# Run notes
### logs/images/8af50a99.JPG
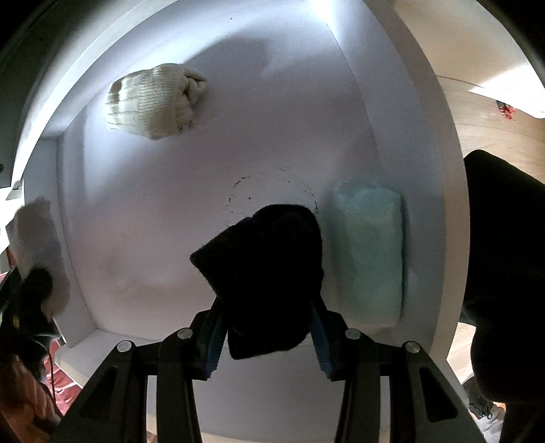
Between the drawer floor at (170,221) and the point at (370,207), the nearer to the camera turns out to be the point at (370,207).
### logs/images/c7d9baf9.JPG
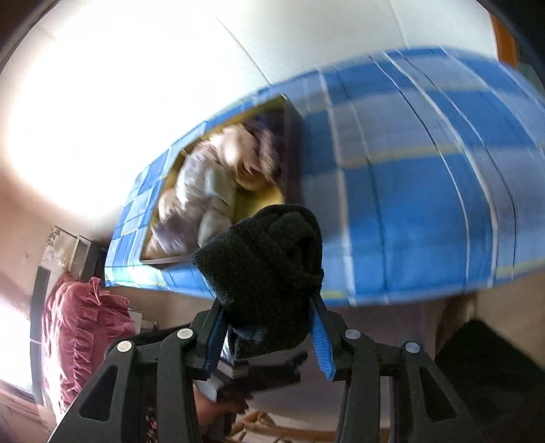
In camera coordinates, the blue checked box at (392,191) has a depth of 20.7 centimeters.
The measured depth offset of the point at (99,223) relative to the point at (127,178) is 52.8 centimeters.
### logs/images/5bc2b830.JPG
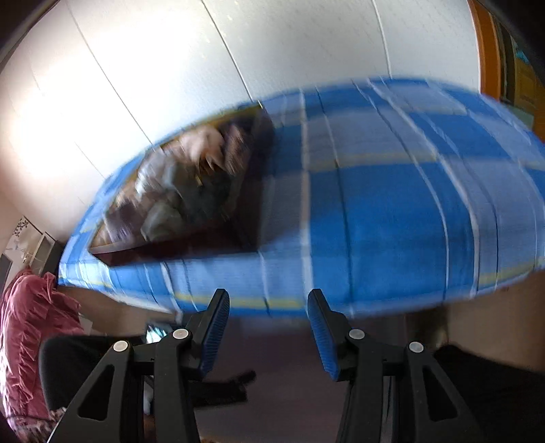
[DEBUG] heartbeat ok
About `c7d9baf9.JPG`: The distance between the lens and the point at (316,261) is 11.3 centimeters.
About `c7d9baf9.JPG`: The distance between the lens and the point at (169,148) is 71.3 centimeters.
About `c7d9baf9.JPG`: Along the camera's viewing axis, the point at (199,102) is 53.7 centimeters out.
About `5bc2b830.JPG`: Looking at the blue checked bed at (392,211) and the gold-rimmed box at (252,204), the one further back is the gold-rimmed box.
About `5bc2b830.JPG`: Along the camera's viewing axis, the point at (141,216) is 24.6 centimeters out.
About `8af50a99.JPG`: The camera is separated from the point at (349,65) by 11.0 centimeters.
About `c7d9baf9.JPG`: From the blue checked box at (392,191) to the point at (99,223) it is 206.5 centimeters.
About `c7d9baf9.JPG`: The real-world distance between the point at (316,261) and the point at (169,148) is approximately 82.0 centimeters.
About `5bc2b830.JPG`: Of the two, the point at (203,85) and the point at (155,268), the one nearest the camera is the point at (155,268).
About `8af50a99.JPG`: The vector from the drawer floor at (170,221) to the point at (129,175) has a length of 6.9 centimeters.
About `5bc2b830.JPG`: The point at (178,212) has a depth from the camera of 23.2 centimeters.
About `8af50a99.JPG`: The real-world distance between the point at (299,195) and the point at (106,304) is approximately 26.2 centimeters.
